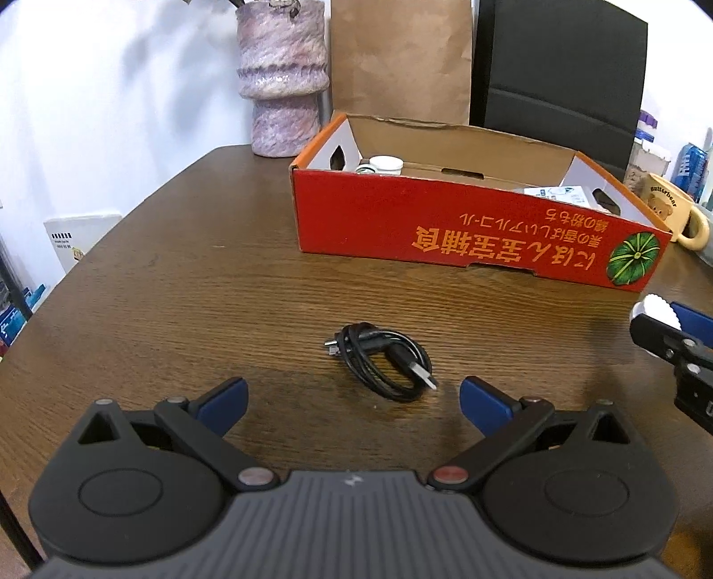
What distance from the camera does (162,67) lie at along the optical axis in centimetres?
44.7

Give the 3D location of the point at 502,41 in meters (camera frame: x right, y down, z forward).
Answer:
(0.191, -0.330, 0.301)

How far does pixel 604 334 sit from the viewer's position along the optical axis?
198mm

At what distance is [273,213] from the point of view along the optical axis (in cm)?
31.8

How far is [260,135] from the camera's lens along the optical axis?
0.437 metres

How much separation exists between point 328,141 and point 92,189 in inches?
29.73

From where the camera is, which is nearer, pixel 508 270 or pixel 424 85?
pixel 508 270

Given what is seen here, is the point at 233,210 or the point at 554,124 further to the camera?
the point at 554,124

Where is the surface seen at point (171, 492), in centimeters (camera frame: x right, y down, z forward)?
(-3.5, 3.7, 4.8)

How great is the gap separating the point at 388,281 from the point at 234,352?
11.7cm

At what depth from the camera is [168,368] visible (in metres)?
0.175

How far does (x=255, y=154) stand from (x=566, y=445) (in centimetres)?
52.9

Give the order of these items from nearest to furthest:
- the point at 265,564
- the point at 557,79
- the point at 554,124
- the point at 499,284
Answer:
the point at 265,564 → the point at 499,284 → the point at 557,79 → the point at 554,124

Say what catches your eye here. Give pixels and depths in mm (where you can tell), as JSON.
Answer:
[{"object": "red box", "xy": [468, 232], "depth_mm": 227}, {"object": "coiled black USB cable", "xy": [382, 361]}]

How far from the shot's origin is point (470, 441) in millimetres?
146

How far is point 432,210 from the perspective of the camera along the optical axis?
220 mm

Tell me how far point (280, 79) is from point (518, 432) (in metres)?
0.455

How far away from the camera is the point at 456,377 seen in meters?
0.176
